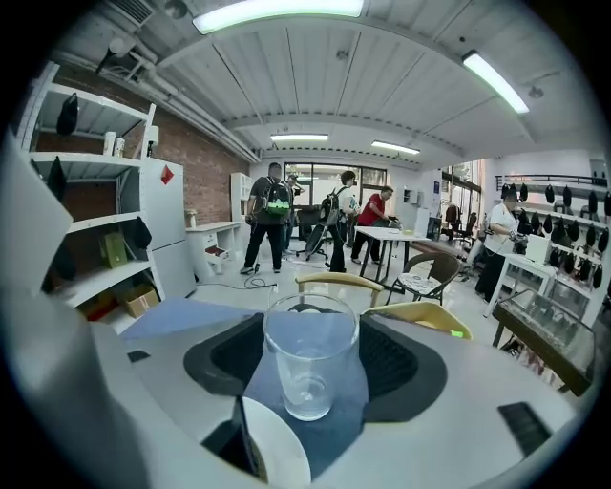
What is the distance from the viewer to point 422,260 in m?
1.252

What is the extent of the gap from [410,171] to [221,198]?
587.7 cm

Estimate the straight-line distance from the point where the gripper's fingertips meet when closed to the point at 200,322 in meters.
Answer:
0.255

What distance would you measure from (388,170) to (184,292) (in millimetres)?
5816

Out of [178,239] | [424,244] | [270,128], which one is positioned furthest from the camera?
[424,244]

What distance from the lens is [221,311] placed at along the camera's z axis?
0.265 m

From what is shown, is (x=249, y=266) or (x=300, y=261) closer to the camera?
(x=249, y=266)

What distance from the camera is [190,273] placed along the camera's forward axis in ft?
4.808

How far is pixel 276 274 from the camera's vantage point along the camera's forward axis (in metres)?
2.210

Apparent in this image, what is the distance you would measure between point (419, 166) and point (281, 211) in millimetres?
5312

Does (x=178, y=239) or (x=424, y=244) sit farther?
(x=424, y=244)

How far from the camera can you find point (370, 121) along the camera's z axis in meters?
2.180

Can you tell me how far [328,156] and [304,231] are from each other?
9.041 feet

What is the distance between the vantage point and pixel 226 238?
2.490m

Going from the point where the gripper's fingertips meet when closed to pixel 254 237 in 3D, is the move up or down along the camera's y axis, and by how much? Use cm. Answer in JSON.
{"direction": "up", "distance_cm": 17.0}

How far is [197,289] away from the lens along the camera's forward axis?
160.6cm

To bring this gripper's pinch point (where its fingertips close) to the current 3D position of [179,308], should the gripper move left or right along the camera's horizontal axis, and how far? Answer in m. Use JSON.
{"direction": "left", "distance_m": 0.288}

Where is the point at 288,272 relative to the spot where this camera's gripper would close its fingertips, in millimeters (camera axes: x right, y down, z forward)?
(-301, 386, 2176)

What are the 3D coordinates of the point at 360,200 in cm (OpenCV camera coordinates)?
(173.5, -150.4, 448.2)

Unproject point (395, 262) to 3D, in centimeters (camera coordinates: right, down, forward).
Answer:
(180.6, 34.3, 268.5)

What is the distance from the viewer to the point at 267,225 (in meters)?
1.933

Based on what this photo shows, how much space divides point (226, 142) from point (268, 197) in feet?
7.363

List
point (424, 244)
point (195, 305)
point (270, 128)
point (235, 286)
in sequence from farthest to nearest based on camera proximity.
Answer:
point (424, 244) > point (270, 128) > point (235, 286) > point (195, 305)

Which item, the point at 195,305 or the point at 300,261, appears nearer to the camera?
the point at 195,305

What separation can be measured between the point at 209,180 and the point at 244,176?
1.075m

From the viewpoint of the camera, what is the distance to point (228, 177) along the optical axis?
10.097ft

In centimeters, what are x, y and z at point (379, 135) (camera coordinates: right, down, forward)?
(168.9, -260.8, 269.7)
